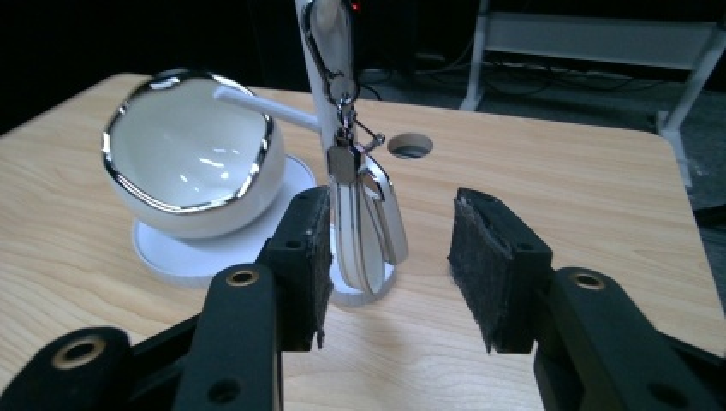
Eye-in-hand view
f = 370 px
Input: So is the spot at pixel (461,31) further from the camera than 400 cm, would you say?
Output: no
